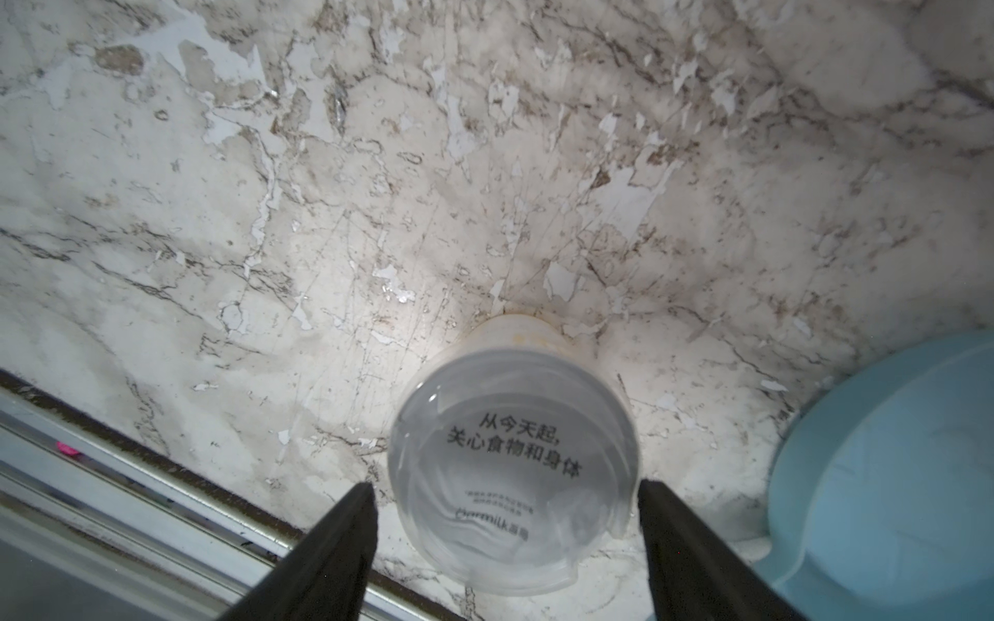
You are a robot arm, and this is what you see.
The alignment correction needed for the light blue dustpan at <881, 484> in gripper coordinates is 173 mm to the right and 50 mm down.
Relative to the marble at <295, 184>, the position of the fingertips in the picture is lower.
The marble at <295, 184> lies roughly 131 mm from the fingertips.
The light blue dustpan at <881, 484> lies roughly 186 mm from the fingertips.
